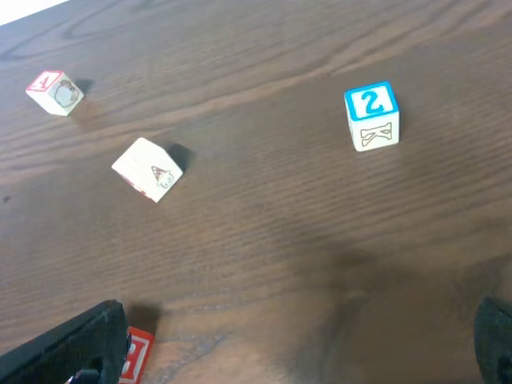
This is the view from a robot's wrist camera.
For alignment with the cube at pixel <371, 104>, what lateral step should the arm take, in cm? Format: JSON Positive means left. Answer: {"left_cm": -4.6}
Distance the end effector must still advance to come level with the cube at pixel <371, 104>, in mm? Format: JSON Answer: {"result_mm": 156}
